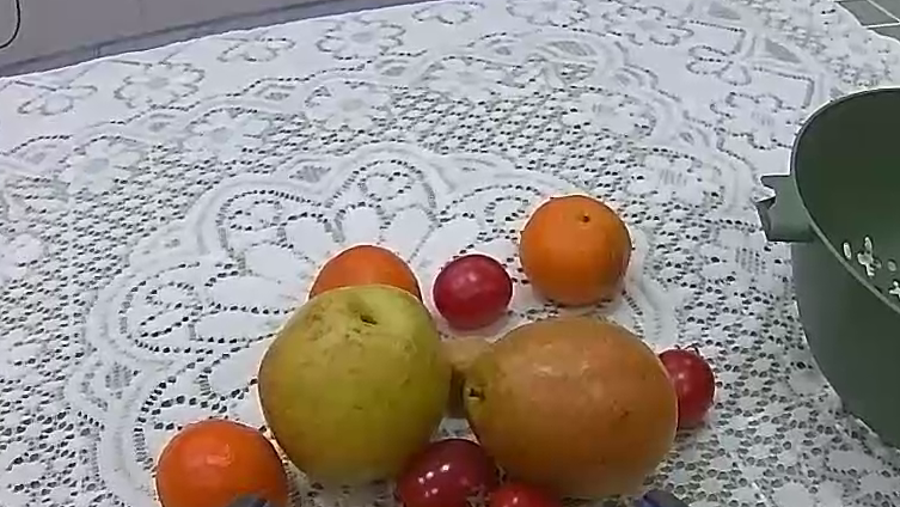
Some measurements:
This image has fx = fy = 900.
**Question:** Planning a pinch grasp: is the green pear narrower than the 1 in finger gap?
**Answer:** No

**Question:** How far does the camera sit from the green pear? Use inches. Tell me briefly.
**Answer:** The distance between the lens and the green pear is 10.7 in.

